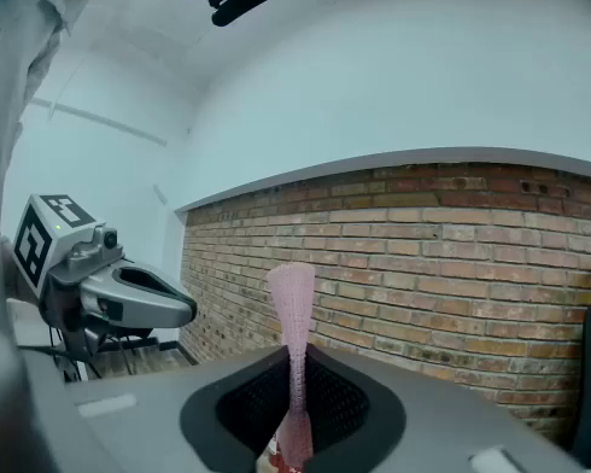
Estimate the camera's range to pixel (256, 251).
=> 101.8 cm.
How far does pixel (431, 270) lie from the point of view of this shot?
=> 51.0 cm.
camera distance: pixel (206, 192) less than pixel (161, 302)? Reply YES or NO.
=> NO.
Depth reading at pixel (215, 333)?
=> 114.9 cm.
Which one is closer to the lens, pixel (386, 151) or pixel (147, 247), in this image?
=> Pixel (386, 151).
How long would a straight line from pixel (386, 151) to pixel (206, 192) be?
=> 113.7 cm.
